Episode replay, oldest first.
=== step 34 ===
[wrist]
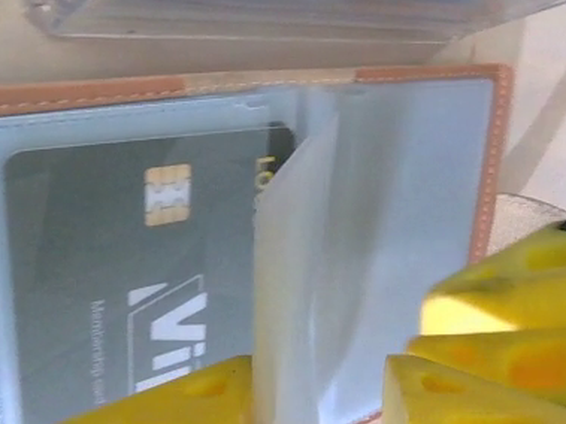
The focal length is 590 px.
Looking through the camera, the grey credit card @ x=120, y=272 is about 113 mm away.
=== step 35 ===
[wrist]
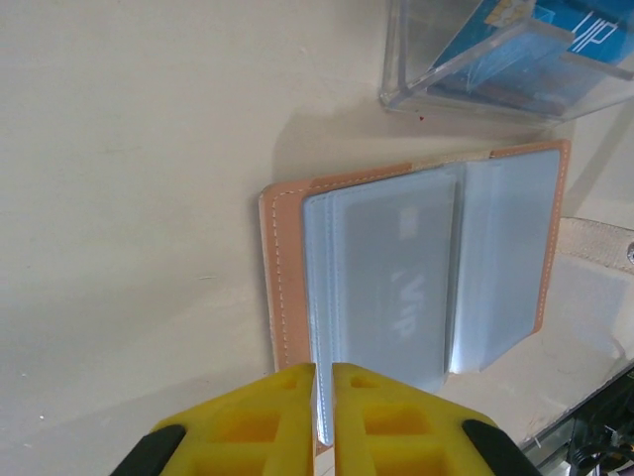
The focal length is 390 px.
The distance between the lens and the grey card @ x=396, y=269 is 136 mm.
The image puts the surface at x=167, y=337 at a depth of 109 mm.
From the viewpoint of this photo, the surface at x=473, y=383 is 204 mm away.
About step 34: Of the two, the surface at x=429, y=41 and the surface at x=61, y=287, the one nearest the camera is the surface at x=61, y=287.
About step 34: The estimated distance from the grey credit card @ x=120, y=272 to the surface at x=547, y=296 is 84 mm.
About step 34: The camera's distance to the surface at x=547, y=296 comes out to 117 mm.
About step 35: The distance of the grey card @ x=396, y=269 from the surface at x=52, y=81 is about 109 mm.
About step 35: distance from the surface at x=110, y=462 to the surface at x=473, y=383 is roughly 170 mm
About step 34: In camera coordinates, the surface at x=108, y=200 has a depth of 109 mm.
